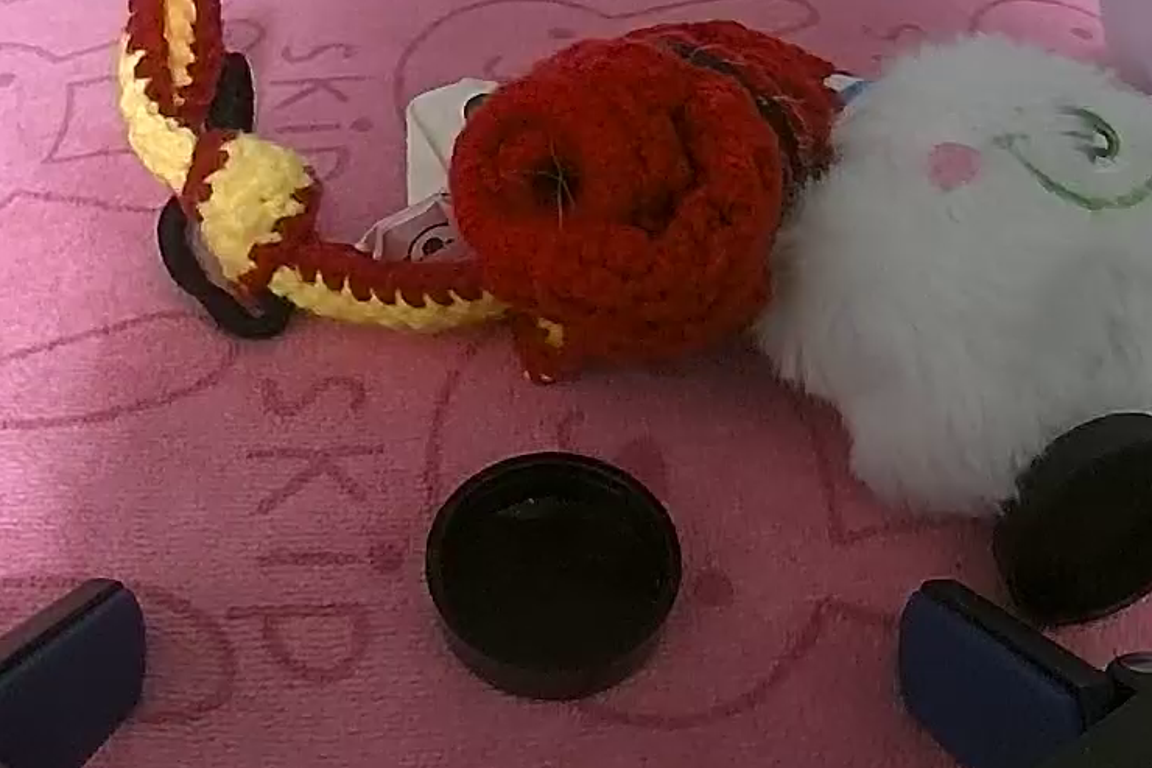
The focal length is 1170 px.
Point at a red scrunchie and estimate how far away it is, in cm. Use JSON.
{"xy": [623, 187], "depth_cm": 14.9}
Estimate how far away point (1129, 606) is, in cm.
15.6
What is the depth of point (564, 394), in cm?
18.7
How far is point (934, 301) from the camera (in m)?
0.149
